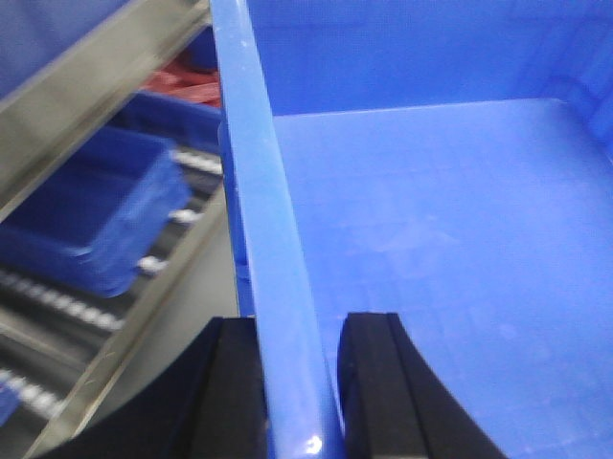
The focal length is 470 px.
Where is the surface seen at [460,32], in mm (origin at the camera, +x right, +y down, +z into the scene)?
(127, -132, 351)

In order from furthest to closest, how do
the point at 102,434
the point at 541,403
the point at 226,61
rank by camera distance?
1. the point at 541,403
2. the point at 226,61
3. the point at 102,434

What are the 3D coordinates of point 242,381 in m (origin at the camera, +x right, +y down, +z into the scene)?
(-0.009, 0.034, 0.090)

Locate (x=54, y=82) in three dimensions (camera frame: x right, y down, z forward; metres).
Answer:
(-0.246, -0.130, 0.484)

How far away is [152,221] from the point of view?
3.004ft

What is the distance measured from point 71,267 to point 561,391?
76.4cm

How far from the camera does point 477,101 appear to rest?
41.5 centimetres

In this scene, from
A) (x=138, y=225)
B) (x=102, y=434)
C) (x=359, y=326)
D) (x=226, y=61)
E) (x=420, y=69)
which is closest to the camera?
(x=102, y=434)

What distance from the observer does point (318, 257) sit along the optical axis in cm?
32.3

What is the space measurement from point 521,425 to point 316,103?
26.7 centimetres

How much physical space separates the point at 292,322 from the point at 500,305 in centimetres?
23.8

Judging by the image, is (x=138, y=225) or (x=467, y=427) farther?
(x=138, y=225)

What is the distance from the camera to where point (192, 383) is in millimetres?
85

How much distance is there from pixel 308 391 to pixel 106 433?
0.045m

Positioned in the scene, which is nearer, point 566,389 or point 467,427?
point 467,427

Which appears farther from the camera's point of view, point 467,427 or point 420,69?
point 420,69

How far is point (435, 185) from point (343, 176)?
0.072 metres

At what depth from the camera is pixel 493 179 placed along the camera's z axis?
1.195ft

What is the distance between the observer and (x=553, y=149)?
1.261 feet

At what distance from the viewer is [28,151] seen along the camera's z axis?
19.08 inches

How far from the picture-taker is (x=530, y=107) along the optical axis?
41.5 cm

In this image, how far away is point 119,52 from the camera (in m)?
0.567

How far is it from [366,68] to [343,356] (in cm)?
30.5
